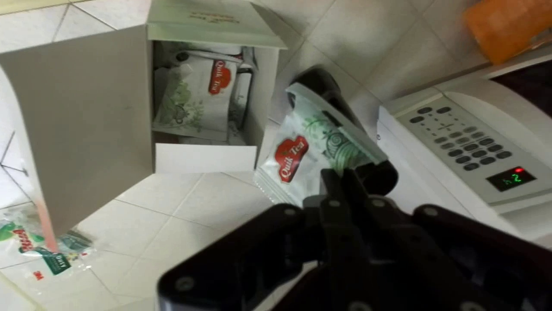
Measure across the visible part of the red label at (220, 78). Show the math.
Real size: about 3.0 cm
Edge pixels: (217, 93), (224, 61)
Size in the image = sqrt((224 - 217)^2 + (93 - 61)^2) = 33 px
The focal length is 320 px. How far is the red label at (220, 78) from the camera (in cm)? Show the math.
Depth = focal length * real size / size in the image = 320 * 3.0 / 33 = 29.1 cm
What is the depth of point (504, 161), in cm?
32.3
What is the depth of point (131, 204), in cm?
46.1
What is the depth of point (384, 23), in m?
0.39
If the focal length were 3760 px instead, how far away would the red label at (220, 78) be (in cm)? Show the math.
Depth = focal length * real size / size in the image = 3760 * 3.0 / 33 = 341.8 cm
